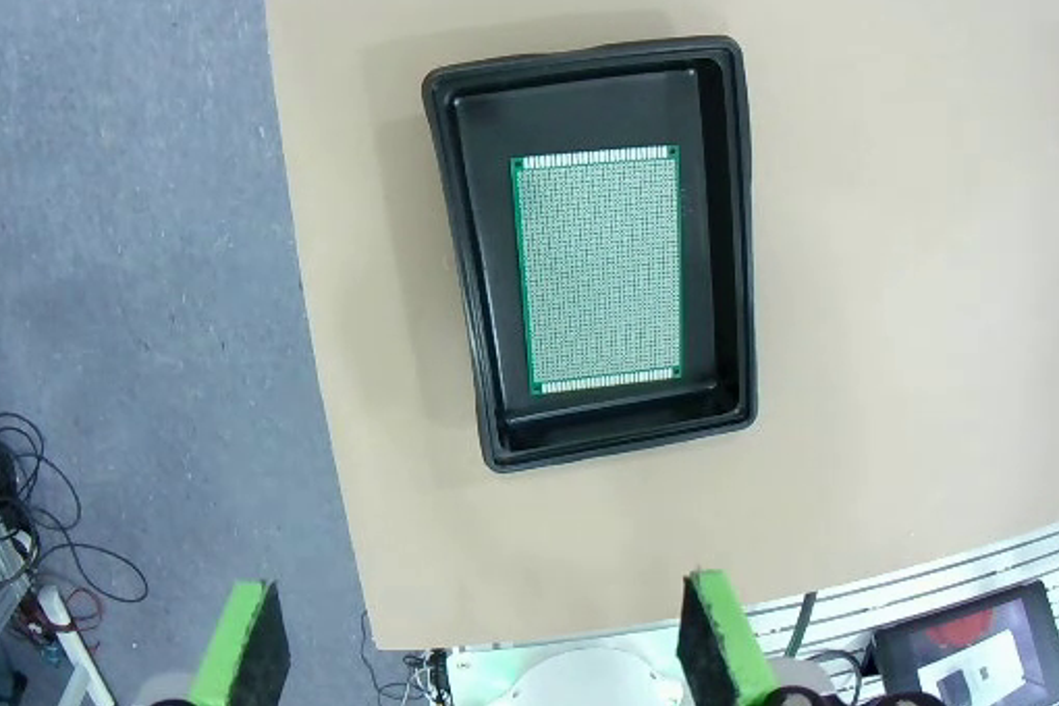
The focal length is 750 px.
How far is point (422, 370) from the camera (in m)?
0.372
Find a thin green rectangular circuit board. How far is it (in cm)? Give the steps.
Position in the image: (601, 270)
Opposite edges: (594, 152), (613, 384)
Size in pixels = √((613 - 594)² + (384 - 152)²) = 233 px
True size ≈ 11.7 cm
Distance from the camera = focal length × true size / size in pixels = 750 × 11.7 / 233 = 37.7 cm
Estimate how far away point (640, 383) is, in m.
0.379
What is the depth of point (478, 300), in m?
0.325
